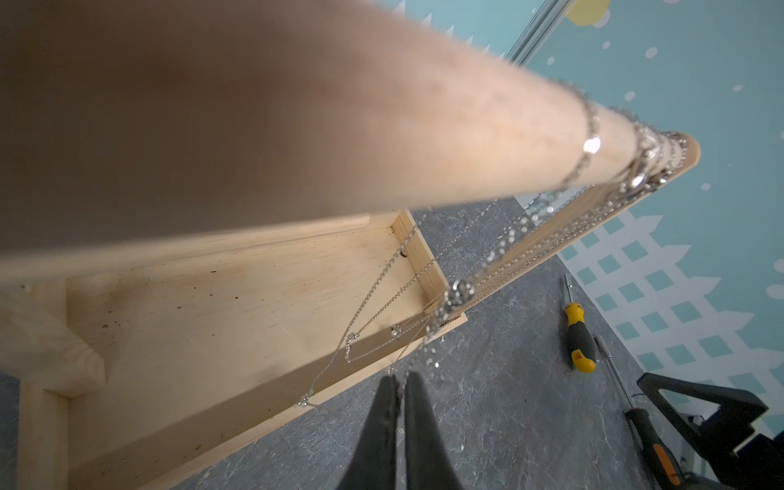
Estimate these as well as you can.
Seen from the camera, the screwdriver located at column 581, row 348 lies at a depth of 39cm.
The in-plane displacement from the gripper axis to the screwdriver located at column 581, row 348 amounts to 27cm right and 22cm down.
